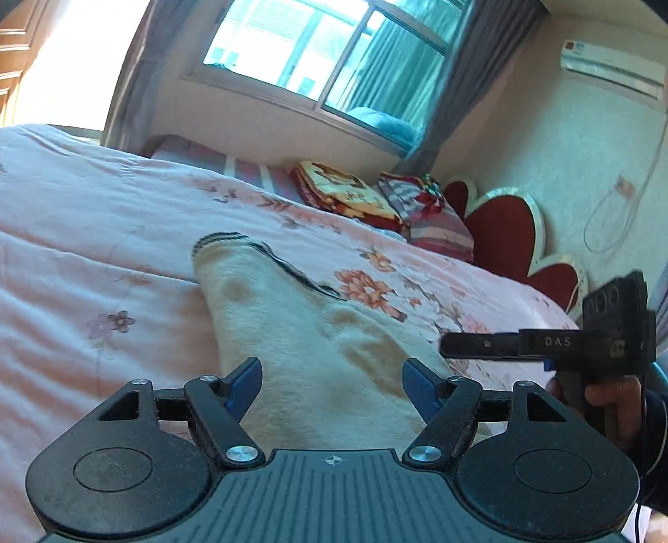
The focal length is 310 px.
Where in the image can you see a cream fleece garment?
(300, 334)

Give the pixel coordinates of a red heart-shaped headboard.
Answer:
(504, 230)

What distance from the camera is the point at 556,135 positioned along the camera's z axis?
1511mm

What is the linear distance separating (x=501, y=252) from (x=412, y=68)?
154.9 cm

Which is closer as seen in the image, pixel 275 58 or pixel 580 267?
pixel 580 267

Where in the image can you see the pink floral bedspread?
[83,234]

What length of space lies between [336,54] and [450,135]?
103.3 cm

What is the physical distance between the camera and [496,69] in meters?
1.73

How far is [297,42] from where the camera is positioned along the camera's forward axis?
5.205 feet

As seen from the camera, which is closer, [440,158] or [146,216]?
[146,216]

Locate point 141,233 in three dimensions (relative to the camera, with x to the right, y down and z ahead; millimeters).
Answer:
(-211, -61, 291)

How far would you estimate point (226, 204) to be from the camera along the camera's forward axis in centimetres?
44.2

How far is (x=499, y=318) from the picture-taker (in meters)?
0.60

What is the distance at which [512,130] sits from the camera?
72.88 inches

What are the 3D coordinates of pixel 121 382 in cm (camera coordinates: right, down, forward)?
(-13.9, 6.1, 16.3)

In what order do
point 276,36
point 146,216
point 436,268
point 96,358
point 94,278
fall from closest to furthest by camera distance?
1. point 96,358
2. point 94,278
3. point 146,216
4. point 436,268
5. point 276,36

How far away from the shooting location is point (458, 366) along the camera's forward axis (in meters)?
0.37

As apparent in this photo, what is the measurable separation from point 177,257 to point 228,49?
1.97 meters

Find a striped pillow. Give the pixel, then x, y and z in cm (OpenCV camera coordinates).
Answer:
[433, 217], at (55.9, -39.8, 165.2)

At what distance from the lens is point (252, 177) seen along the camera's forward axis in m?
1.55

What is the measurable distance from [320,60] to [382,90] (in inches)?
23.72
